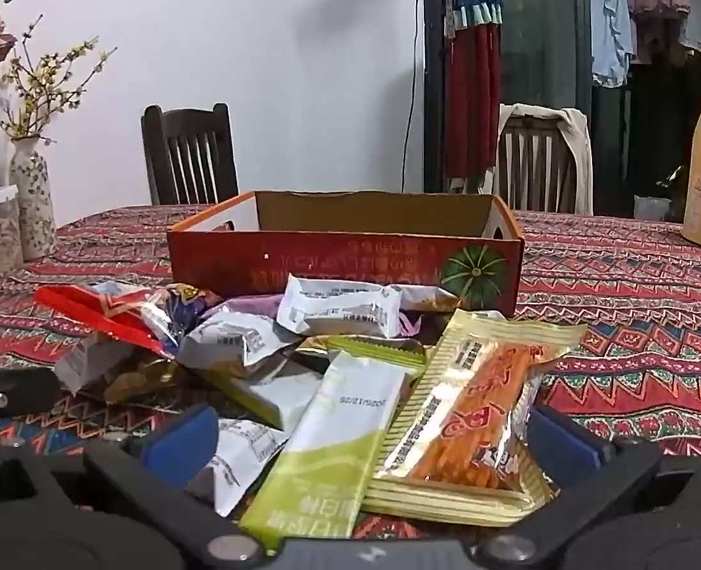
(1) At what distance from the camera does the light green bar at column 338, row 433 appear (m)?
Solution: Roughly 0.21 meters
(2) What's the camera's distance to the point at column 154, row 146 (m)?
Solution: Roughly 1.07 meters
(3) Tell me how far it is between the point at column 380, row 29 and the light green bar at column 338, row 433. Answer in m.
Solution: Roughly 2.10 meters
